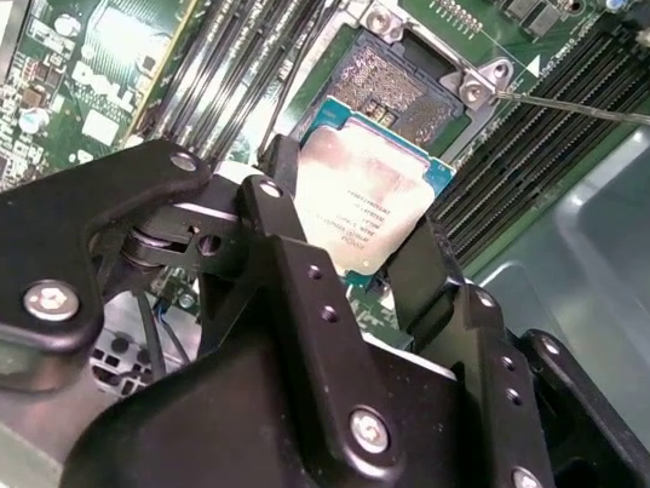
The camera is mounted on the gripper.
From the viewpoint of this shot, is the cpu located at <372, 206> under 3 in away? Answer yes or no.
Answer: no
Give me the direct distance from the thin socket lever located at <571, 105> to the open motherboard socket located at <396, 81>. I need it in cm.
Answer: about 6.7 cm
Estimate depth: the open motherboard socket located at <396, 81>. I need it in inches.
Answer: about 7.5 in
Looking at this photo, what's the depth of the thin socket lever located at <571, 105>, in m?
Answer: about 0.150 m
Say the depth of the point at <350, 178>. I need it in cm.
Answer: about 14.7 cm
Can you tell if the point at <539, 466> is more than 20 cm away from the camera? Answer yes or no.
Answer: no
